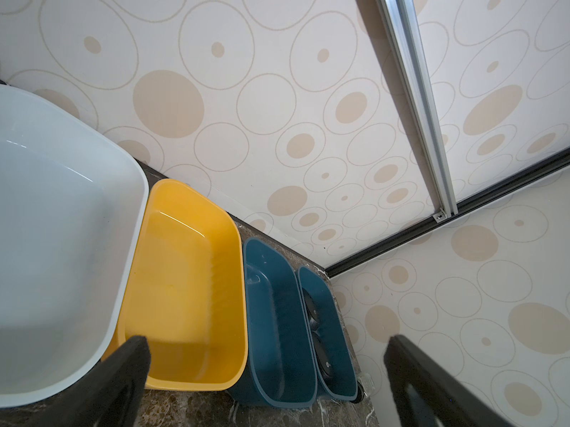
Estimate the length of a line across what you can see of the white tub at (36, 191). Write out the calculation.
True size ~ 25.7 cm
Edge pixels: (37, 96), (37, 400)
Size in the image = 400 - 96 = 304 px
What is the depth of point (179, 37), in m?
0.318
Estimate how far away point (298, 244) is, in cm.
77.2
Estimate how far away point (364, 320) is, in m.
0.807
